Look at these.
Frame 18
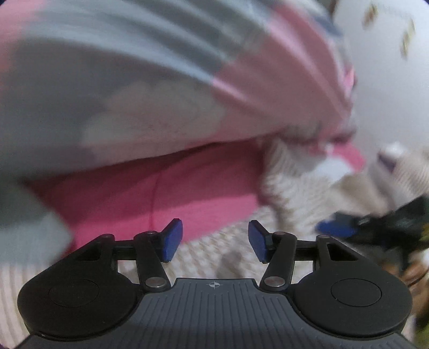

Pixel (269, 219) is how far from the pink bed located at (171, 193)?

approx. 11.5 cm

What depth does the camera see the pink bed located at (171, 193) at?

approx. 22.3 cm

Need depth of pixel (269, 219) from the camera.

approx. 22.2 cm

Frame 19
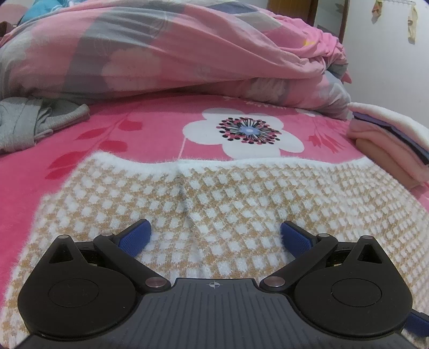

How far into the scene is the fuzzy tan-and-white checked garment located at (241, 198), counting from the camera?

approx. 13.9 cm

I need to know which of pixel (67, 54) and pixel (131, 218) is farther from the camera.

pixel (67, 54)

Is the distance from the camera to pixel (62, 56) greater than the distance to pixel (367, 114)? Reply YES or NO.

NO

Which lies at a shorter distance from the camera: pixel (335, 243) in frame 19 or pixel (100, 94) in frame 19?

pixel (335, 243) in frame 19

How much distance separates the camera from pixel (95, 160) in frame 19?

approx. 15.1 cm

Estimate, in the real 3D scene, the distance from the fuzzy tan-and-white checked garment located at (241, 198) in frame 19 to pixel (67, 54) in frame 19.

approx. 39.1 cm

